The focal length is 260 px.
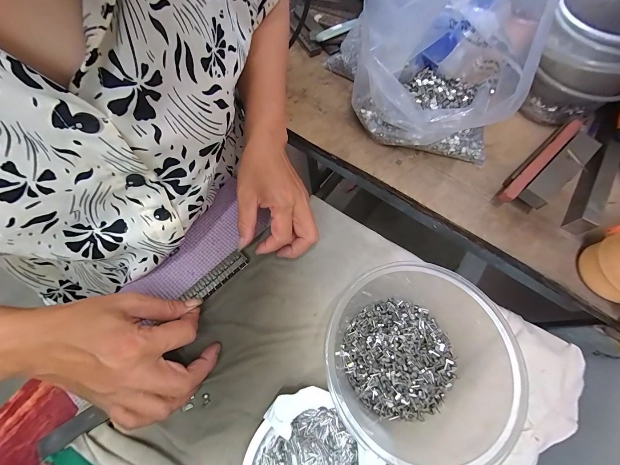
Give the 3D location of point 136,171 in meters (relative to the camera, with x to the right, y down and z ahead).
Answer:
(-0.125, -0.044, 0.190)

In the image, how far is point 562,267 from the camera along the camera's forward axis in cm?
25.9

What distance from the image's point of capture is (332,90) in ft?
1.195

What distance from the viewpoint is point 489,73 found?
0.318m

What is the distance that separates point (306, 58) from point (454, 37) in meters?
0.194

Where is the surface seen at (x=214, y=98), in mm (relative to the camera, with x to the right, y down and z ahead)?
(-71, -99, 195)

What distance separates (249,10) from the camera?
0.758ft

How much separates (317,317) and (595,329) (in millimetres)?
278

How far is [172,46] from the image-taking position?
158 millimetres

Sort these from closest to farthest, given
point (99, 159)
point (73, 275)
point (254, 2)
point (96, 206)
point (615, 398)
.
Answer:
point (99, 159), point (96, 206), point (254, 2), point (615, 398), point (73, 275)

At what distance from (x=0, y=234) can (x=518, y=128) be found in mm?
521

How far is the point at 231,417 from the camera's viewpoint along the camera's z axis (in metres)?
0.232

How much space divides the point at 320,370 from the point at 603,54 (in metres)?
0.394

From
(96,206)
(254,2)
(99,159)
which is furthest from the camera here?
(254,2)

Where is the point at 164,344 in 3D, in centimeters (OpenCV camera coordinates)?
(-11.4, 8.8, 20.7)

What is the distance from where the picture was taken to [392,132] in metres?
0.308

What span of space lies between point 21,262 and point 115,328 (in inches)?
8.48

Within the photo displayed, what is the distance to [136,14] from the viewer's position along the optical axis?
0.449 ft

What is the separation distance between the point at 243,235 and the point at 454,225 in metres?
0.226

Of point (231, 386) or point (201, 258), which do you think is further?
point (201, 258)

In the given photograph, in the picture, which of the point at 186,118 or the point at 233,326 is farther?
the point at 233,326

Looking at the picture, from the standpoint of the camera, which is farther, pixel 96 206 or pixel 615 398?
pixel 615 398

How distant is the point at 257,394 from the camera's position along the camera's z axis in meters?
0.240
